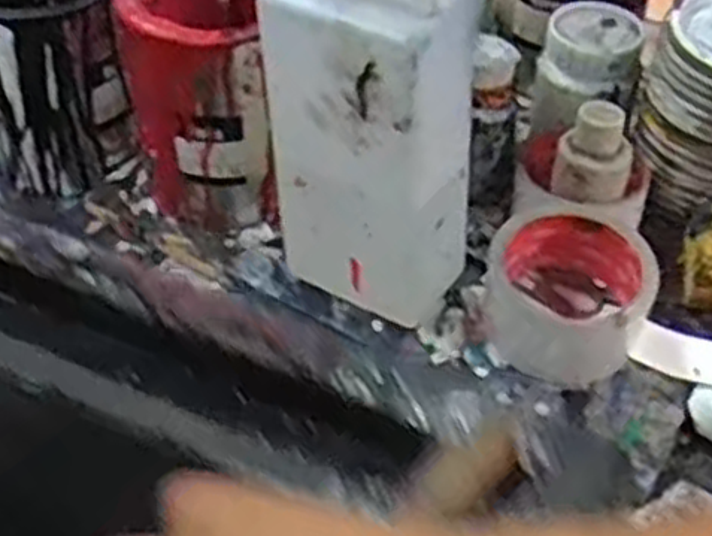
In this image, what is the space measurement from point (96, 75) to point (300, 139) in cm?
18.6

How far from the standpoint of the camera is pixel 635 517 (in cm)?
52.1

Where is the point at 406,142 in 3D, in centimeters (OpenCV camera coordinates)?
(2.5, -6.2, 50.6)

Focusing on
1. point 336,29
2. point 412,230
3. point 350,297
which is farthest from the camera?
point 350,297

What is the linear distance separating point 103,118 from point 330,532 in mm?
483

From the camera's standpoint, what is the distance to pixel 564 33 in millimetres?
652

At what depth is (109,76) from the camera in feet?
2.185

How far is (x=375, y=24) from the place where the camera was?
18.82 inches

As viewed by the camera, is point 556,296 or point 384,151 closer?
point 384,151

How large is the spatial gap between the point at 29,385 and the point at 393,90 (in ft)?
0.771

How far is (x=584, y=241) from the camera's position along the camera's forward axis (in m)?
0.596

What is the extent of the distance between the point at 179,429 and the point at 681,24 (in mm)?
373

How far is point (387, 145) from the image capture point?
51.3cm

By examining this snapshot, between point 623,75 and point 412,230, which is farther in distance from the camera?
point 623,75

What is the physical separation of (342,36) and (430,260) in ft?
0.465

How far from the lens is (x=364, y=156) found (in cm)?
52.8

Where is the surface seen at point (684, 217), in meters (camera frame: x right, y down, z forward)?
(0.206, -0.032, 0.645)

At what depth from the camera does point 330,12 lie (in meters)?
0.490

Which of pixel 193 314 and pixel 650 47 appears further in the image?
pixel 650 47

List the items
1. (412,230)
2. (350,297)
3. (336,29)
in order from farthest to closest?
(350,297) → (412,230) → (336,29)

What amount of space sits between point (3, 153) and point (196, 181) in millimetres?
163

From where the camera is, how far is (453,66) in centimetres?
50.6

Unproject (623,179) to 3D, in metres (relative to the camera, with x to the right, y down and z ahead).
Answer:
(0.160, -0.053, 0.613)
